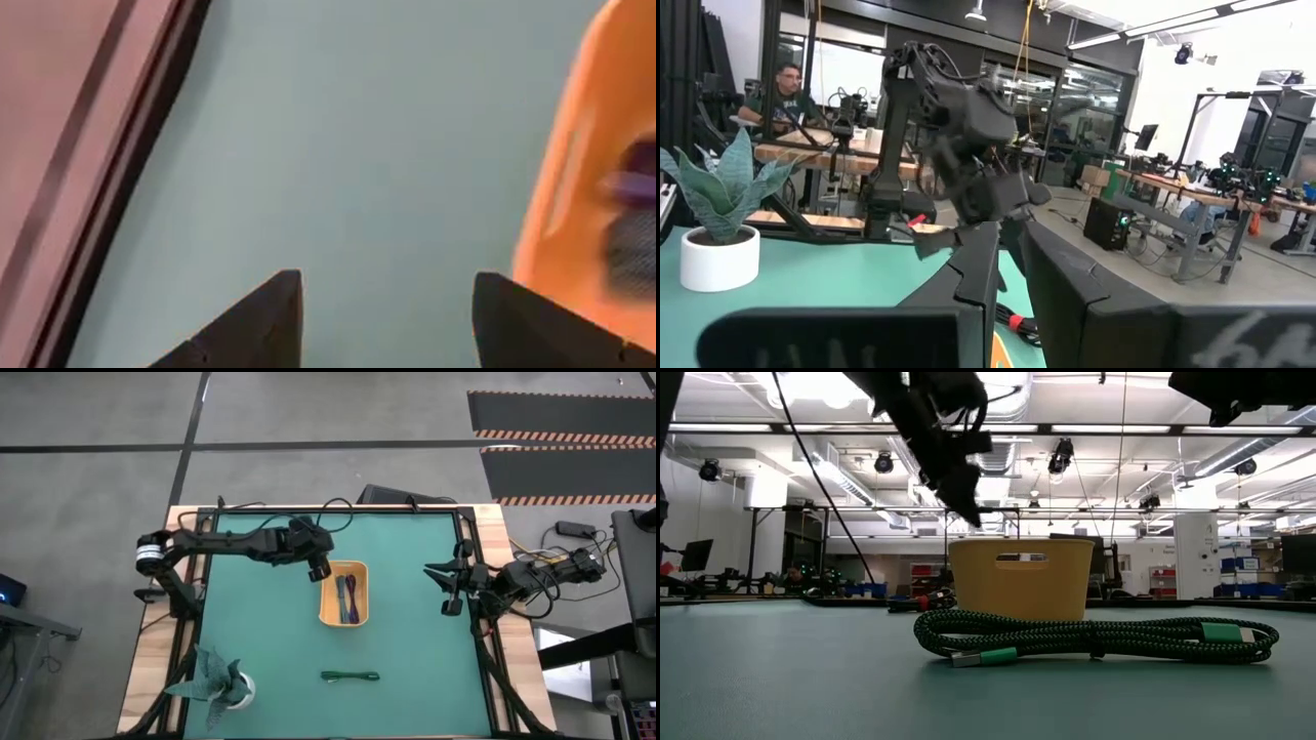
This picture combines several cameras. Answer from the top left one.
[request] I'm trying to tell which is farther from the camera, pixel x=559, y=97 or the orange tray @ x=591, y=108.
[reply] pixel x=559, y=97
[request] Can you estimate how far pixel x=459, y=200 is from the orange tray @ x=591, y=108?
[reply] ~9.2 cm
[request] Pixel x=471, y=91 is less than 10 cm from camera, true?
[reply] no
[request] I want to know how far pixel x=614, y=108 is from the camera.
[reply] ~20.3 cm
[request] pixel x=459, y=200 further from lens than pixel x=596, y=281
[reply] yes
